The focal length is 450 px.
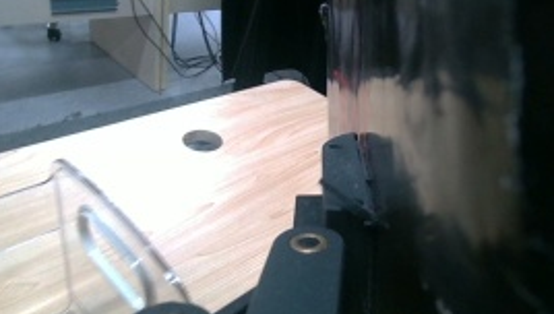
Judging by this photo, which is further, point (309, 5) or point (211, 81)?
point (211, 81)

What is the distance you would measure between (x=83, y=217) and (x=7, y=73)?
1812 millimetres

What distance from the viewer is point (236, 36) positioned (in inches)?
65.20

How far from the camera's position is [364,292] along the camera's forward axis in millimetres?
90

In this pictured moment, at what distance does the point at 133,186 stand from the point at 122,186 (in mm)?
10

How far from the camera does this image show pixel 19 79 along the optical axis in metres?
1.779

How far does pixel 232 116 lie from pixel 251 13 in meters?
1.046

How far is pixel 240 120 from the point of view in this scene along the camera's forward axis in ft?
2.083

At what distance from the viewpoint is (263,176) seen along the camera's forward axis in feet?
1.767

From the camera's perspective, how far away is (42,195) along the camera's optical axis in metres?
0.294

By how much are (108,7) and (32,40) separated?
2.325ft

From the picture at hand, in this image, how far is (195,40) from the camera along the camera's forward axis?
204.2 cm

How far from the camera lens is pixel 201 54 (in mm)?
2083

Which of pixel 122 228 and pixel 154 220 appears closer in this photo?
pixel 122 228

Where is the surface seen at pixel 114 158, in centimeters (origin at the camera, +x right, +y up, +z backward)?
(-18.0, -0.1, -52.5)

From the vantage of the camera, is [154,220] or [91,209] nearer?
[91,209]

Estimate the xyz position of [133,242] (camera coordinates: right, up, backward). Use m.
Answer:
(-0.071, -0.043, -0.234)

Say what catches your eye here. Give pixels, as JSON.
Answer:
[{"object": "glossy dark cover", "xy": [464, 155]}]
